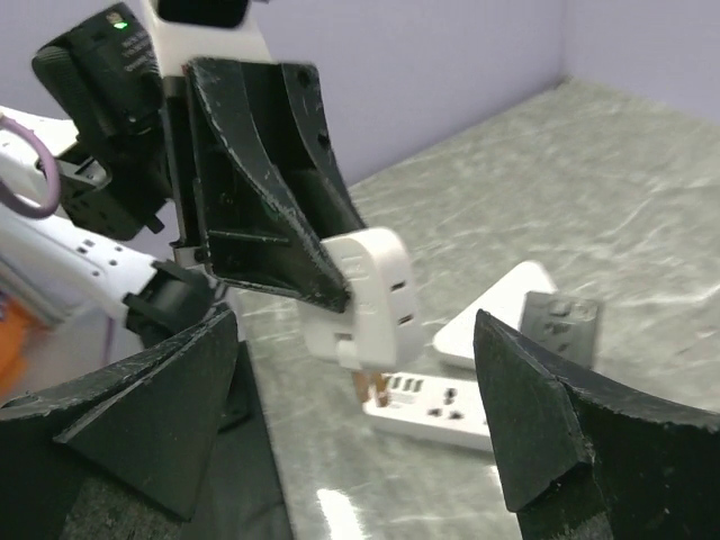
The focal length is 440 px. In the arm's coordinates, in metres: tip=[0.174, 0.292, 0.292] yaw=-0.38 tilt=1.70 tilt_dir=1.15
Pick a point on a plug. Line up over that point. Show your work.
Plug: at (376, 336)
Going straight down, the gripper lands at: (376, 367)
Offset right in the image ≈ 0.002 m
Offset up in the image ≈ 0.008 m
Image right, in the arm's axes = (cos(yaw), sin(yaw)) = (cos(-0.38), sin(-0.38)) = (0.929, -0.371)
Image up, in the arm's axes = (-sin(yaw), cos(yaw)) = (0.371, 0.929)
Move = offset right · image right + offset up · image up = 0.002 · (0.929, -0.371) + 0.008 · (0.371, 0.929) = (0.005, 0.007) m
Target = tip + move = (0.174, 0.292) + (0.005, 0.007) = (0.179, 0.299) m
Distance to move = √(0.005² + 0.007²) = 0.009 m
Already lined up (within 0.02 m)? 0.009 < 0.02, so yes
